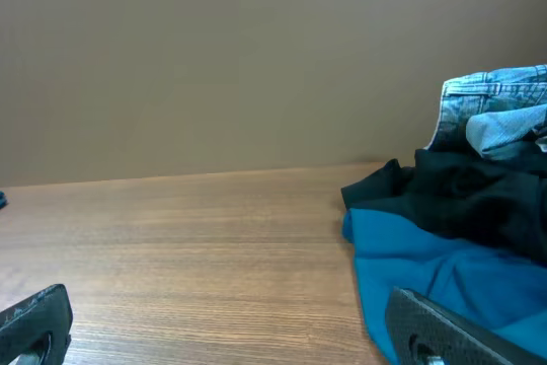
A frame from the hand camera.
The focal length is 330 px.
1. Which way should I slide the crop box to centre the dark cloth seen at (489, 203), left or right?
Right.
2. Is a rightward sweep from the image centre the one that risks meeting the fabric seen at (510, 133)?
Yes.
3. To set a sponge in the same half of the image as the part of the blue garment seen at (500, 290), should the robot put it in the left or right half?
Right.
